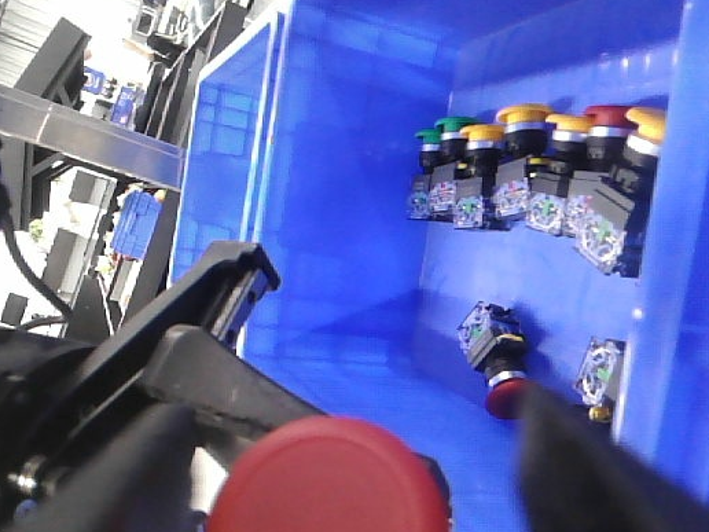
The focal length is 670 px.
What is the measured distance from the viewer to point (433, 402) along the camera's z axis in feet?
1.63

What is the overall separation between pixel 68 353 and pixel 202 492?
2.11 inches

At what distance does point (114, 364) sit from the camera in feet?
0.59

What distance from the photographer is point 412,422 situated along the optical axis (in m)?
0.45

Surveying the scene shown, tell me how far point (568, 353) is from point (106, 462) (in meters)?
0.36

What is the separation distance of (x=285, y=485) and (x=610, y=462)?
1.73 inches

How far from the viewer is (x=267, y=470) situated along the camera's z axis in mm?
96

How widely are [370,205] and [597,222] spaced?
256 mm

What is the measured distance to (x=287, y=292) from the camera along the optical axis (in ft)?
1.87

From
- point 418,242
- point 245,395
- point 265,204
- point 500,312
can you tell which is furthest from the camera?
point 418,242

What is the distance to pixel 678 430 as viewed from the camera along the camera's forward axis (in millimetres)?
168

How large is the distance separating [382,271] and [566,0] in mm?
259

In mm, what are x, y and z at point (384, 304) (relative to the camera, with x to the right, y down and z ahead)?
(26, 34, 595)

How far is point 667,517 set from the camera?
7.6 centimetres

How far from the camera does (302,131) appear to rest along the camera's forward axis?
563mm

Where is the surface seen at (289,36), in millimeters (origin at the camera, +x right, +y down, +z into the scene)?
(-53, -185, 543)

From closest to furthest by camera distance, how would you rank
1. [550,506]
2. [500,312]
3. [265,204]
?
[550,506] < [500,312] < [265,204]

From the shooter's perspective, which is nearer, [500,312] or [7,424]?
[7,424]

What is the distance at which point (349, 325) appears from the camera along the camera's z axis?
588mm

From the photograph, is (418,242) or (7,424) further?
(418,242)

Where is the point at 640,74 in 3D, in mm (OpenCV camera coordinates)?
(162, -108, 384)

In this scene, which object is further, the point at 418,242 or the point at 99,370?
the point at 418,242

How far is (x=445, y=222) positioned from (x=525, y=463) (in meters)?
0.45
